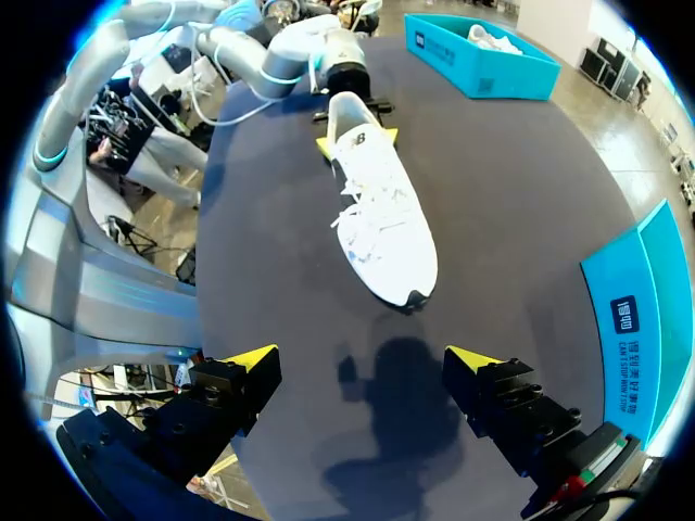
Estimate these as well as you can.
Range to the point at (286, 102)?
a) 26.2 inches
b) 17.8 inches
b) 17.8 inches
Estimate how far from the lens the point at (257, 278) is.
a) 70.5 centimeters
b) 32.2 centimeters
b) 32.2 centimeters
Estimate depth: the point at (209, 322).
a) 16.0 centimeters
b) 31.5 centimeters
b) 31.5 centimeters
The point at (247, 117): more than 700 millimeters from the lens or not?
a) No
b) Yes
a) No
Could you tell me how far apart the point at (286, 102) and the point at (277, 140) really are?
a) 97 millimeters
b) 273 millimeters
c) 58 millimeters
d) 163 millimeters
d) 163 millimeters
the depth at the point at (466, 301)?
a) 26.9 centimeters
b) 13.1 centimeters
a) 26.9 centimeters
